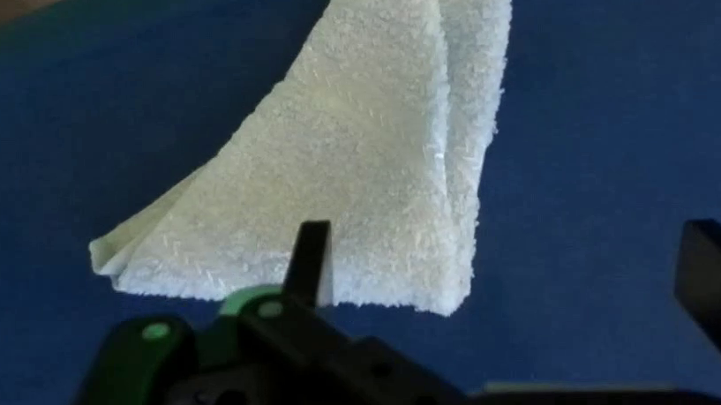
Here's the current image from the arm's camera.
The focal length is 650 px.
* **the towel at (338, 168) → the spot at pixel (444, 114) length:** 4.7 cm
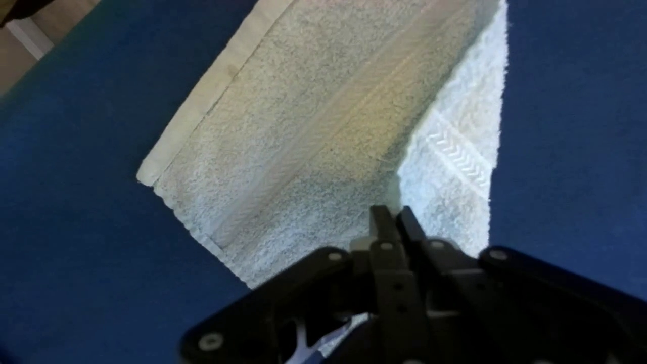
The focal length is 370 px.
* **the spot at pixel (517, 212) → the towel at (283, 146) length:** 14.6 cm
